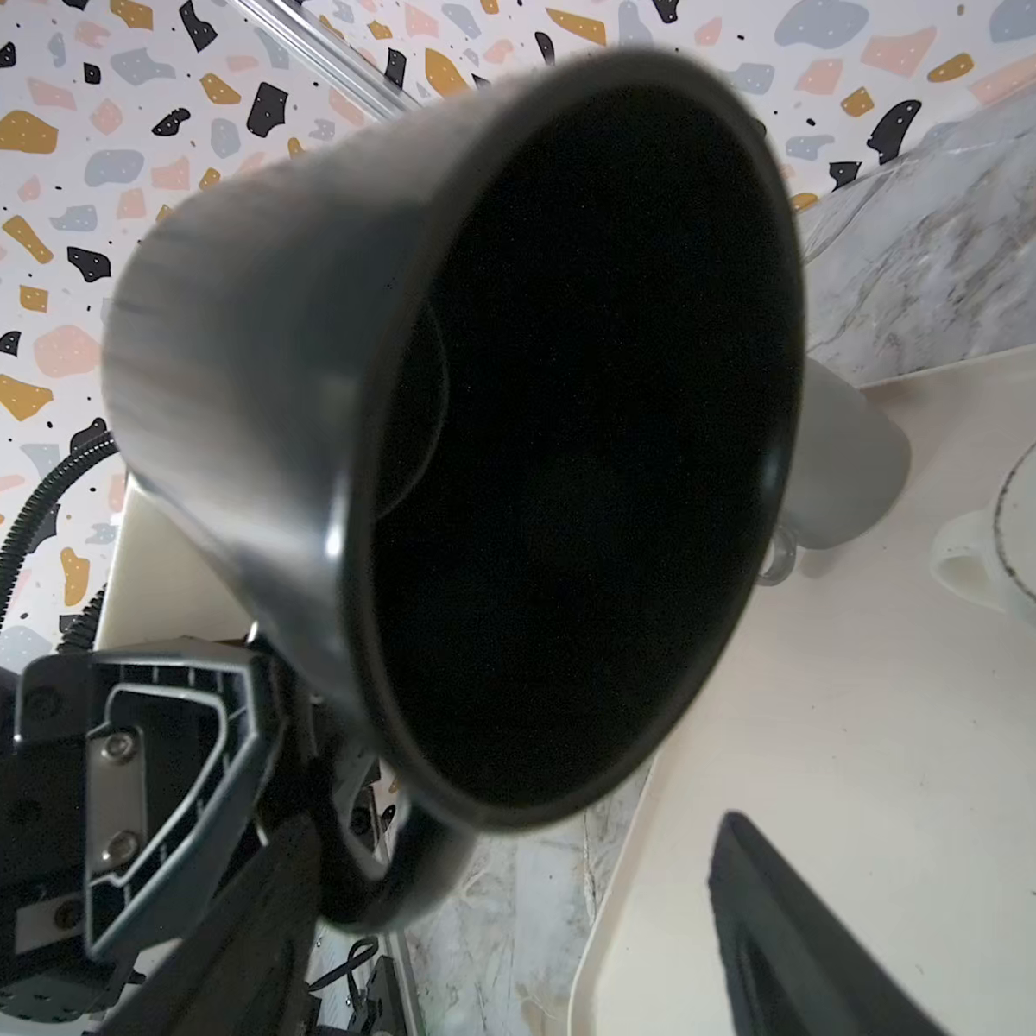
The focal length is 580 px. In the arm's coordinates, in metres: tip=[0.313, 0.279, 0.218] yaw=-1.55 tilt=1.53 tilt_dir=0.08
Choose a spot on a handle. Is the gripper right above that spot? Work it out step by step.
Handle: at (408, 879)
Going straight down, the gripper lands at: (520, 846)
Gap right in the picture ≈ -0.008 m
Gap up in the picture ≈ -0.007 m
Picture right, in the arm's axes = (cos(yaw), sin(yaw)) = (cos(-1.55), sin(-1.55)) = (0.021, -1.000)
Picture up, in the arm's axes = (-sin(yaw), cos(yaw)) = (1.000, 0.021)
Move = gap right × picture right + gap up × picture up = -0.008 × (0.021, -1.000) + (-0.007) × (1.000, 0.021) = (-0.007, 0.008) m
New position = tip + move = (0.313, 0.279) + (-0.007, 0.008) = (0.306, 0.287) m
Distance to move = √((-0.007)² + 0.008²) = 0.011 m
Lined up (within 0.02 m)? 0.011 < 0.02, so yes
